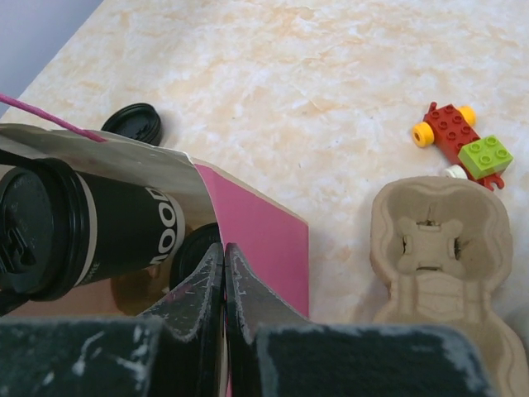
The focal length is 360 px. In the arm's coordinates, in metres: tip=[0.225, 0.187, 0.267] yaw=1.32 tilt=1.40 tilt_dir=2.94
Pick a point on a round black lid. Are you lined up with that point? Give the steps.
Round black lid: at (133, 123)
Where the gripper would land, going straight down: (298, 343)
Gap right in the picture ≈ -0.218 m
Gap up in the picture ≈ 0.321 m
Picture right, in the arm's axes = (cos(yaw), sin(yaw)) = (cos(1.32), sin(1.32)) = (0.248, 0.969)
Picture up, in the arm's axes = (-sin(yaw), cos(yaw)) = (-0.969, 0.248)
Move = gap right * picture right + gap up * picture up = -0.218 * (0.248, 0.969) + 0.321 * (-0.969, 0.248) = (-0.365, -0.132) m
Goal = tip + move = (0.225, 0.187) + (-0.365, -0.132) = (-0.140, 0.055) m
Length of the move = sqrt((-0.365)^2 + (-0.132)^2) = 0.388 m
Lined up (within 0.02 m)? 0.388 >= 0.02, so no
